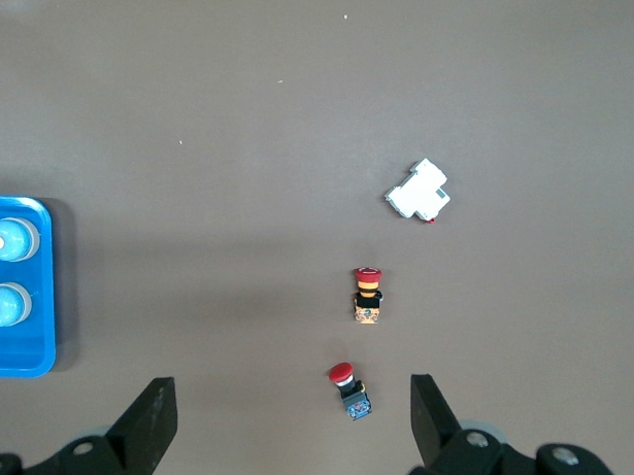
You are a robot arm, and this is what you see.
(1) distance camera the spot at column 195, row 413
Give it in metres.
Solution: About 0.619 m.
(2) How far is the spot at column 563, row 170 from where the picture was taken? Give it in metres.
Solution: About 0.580 m.
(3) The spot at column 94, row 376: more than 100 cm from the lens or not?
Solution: No.
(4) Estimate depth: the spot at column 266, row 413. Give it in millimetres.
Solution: About 619 mm.
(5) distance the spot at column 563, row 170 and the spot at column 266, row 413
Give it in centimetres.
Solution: About 58.0 cm.
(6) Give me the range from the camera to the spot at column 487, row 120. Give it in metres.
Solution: About 0.572 m.
